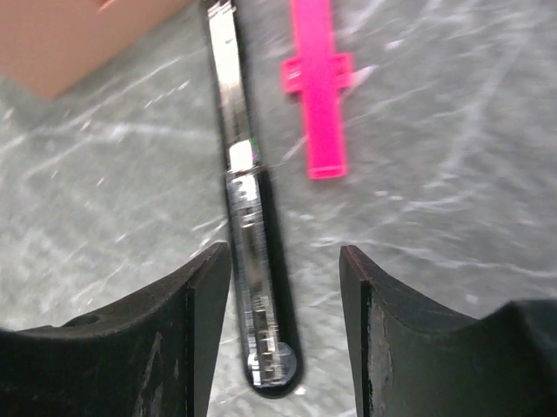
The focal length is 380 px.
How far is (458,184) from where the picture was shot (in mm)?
260

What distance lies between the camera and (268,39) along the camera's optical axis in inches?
11.67

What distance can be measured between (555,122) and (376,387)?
10.59 inches

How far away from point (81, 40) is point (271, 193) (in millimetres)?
179

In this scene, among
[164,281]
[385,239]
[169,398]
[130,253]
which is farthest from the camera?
[130,253]

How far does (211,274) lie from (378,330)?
0.063 meters

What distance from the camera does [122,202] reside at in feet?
0.944

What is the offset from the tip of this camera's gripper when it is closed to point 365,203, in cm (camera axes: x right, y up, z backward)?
(6.0, 2.1, -11.7)

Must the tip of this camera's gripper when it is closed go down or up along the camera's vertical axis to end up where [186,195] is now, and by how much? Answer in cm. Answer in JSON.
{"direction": "up", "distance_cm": 2.8}

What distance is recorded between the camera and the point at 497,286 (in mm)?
246

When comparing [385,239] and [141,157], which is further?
[141,157]

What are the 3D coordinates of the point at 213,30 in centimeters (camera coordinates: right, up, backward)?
(-4.7, 13.0, -27.7)

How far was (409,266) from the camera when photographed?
255 mm

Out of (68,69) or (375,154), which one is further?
(68,69)

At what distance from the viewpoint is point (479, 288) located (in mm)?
247

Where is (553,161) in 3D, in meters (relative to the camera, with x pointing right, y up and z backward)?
(0.195, 0.034, -0.255)

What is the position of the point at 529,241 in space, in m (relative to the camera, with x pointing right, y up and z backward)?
(0.172, -0.022, -0.248)

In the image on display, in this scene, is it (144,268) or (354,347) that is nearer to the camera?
(354,347)

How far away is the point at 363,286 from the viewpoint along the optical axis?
0.323 ft

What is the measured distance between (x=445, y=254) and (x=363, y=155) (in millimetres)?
90

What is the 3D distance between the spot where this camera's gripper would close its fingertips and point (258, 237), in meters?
0.099

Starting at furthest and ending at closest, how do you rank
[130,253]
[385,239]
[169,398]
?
1. [130,253]
2. [385,239]
3. [169,398]

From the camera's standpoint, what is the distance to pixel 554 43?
0.882 feet

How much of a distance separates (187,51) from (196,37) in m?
0.014

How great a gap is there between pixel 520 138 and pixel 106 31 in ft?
1.030

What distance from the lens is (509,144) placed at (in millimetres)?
261

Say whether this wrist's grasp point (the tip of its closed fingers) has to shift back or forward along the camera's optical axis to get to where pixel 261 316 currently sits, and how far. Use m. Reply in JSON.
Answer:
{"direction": "forward", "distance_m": 0.099}
